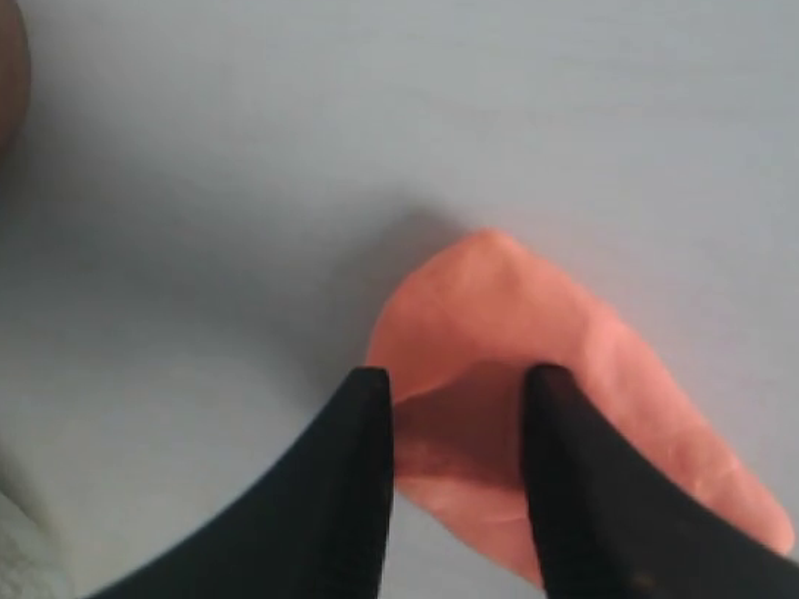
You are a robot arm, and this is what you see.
(1) What tool-frame translation puts the tip on the clay located at (488, 313)? A rough figure will do.
Solution: 0.00 meters to the right / 0.02 meters up / 0.01 meters forward
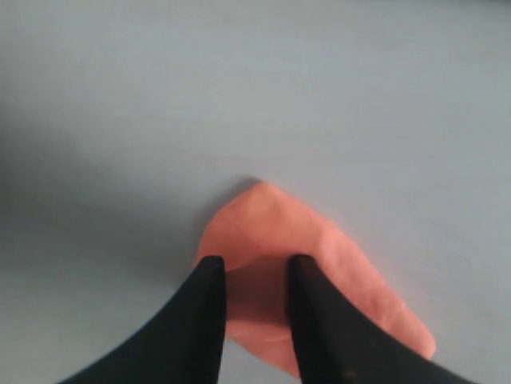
(2) What tool-frame translation puts the tip on the pressed dent located at (265, 227)? A rough figure will do.
Solution: 0.00 meters to the right / 0.02 meters up / 0.00 meters back
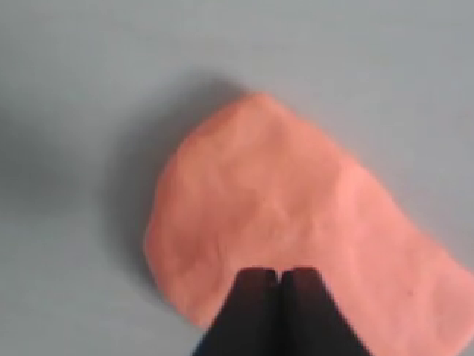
(3) What tool-frame translation puts the tip on the clay located at (256, 189)? A rough figure will do.
Solution: 0.00 meters to the left / 0.01 meters up / 0.03 meters forward
